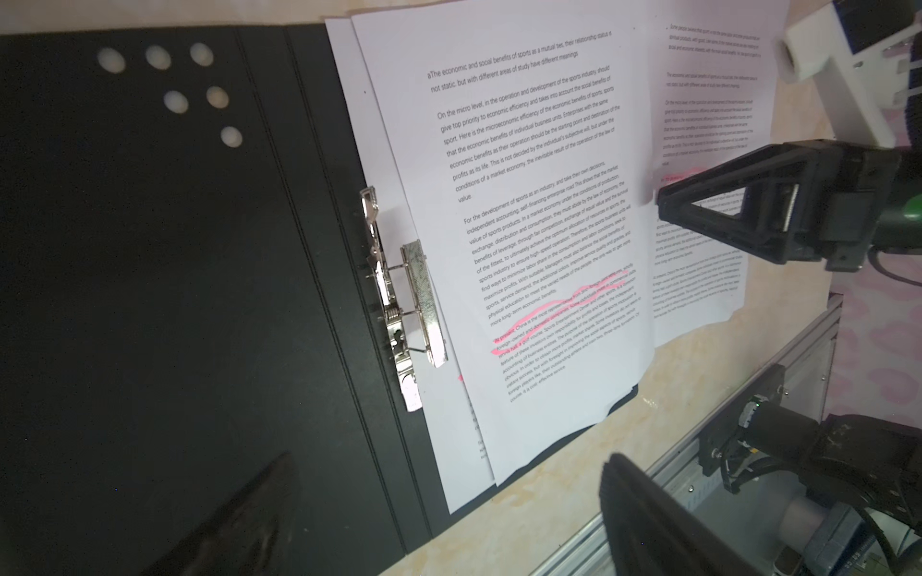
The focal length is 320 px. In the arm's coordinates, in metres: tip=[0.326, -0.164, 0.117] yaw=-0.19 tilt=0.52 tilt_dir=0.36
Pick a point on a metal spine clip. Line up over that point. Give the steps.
Metal spine clip: at (414, 258)
Where the gripper would land: (364, 345)
Gap right in the picture ≈ 0.022 m
Gap up in the picture ≈ 0.048 m
Picture right, in the arm's axes = (cos(yaw), sin(yaw)) = (cos(-0.19), sin(-0.19)) = (0.982, -0.189)
Picture up, in the arm's axes = (-sin(yaw), cos(yaw)) = (0.189, 0.982)
Move = gap right * picture right + gap up * picture up = 0.022 * (0.982, -0.189) + 0.048 * (0.189, 0.982) = (0.031, 0.043) m
New position = tip + move = (0.326, -0.164) + (0.031, 0.043) = (0.357, -0.121) m
Length of the move = sqrt(0.031^2 + 0.043^2) = 0.053 m
Already lined up (within 0.02 m)? 0.053 >= 0.02, so no
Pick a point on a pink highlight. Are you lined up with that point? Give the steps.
Pink highlight: at (600, 286)
Where the gripper would land: (364, 345)
Gap right in the picture ≈ 0.196 m
Gap up in the picture ≈ 0.014 m
Picture right, in the arm's axes = (cos(yaw), sin(yaw)) = (cos(-0.19), sin(-0.19)) = (0.982, -0.189)
Picture up, in the arm's axes = (-sin(yaw), cos(yaw)) = (0.189, 0.982)
Move = gap right * picture right + gap up * picture up = 0.196 * (0.982, -0.189) + 0.014 * (0.189, 0.982) = (0.195, -0.023) m
New position = tip + move = (0.326, -0.164) + (0.195, -0.023) = (0.521, -0.187) m
Length of the move = sqrt(0.195^2 + (-0.023)^2) = 0.196 m
Lined up (within 0.02 m)? 0.196 >= 0.02, so no
